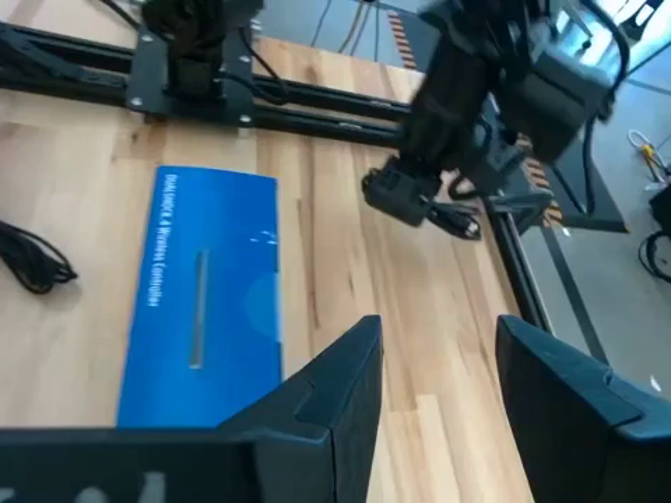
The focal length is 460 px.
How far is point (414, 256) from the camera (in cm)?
52.5
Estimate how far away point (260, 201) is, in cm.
25.5
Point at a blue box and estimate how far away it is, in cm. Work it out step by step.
Position in the image: (204, 343)
Endpoints: (137, 293), (278, 314)
Size in pixels = √((278 - 137)² + (314 - 293)²) = 143 px
Actual size ≈ 6.3 cm
Depth = focal length · actual size / size in pixels = 460 · 6.3 / 143 = 20.3 cm
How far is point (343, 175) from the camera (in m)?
0.55
